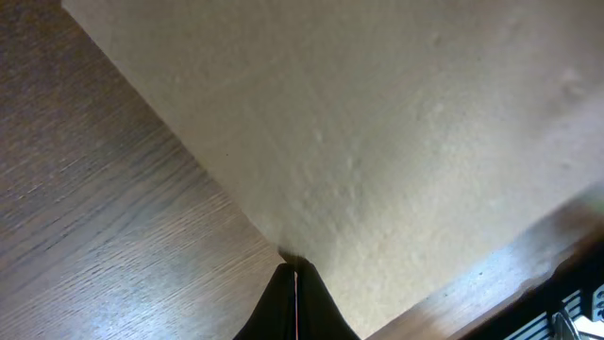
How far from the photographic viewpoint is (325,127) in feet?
0.592

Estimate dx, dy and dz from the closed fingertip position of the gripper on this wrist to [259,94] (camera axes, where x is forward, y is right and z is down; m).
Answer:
(0.064, -0.022, -0.073)

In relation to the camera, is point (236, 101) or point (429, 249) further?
point (429, 249)

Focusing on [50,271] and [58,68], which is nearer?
[58,68]

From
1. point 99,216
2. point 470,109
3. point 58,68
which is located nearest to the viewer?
point 58,68

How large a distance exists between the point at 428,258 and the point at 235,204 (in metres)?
0.174

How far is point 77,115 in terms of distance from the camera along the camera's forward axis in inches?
5.84

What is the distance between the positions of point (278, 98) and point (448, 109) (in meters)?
0.116

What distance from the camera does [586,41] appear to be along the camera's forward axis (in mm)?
211

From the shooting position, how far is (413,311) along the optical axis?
290mm

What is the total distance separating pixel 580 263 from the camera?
1.109 ft

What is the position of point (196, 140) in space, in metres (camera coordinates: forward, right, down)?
(0.163, -0.056, -0.016)

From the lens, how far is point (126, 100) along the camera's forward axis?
0.498ft

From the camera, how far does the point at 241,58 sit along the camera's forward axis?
149 mm

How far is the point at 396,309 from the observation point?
0.277 m

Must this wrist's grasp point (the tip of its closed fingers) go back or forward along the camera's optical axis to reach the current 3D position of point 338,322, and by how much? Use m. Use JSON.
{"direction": "back", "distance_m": 0.035}

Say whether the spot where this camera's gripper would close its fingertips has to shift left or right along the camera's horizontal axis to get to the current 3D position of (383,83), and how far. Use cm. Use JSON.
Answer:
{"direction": "right", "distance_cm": 4.9}

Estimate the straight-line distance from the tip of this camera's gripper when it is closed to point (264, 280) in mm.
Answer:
135

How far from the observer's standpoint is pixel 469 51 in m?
0.191

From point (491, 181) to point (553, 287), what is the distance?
20.0 centimetres

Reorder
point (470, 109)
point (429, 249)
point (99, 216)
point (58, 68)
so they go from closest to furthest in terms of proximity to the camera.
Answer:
point (58, 68) → point (99, 216) → point (470, 109) → point (429, 249)

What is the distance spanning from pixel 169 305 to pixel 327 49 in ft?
0.625

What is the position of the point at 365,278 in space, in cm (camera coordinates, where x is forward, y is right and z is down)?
(24.7, 5.1, 8.7)

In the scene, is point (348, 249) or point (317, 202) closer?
point (317, 202)

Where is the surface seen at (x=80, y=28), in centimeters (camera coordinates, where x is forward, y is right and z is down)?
(13.6, -10.0, -6.4)

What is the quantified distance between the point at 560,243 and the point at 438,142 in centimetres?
21.7

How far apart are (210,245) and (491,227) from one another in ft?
0.771
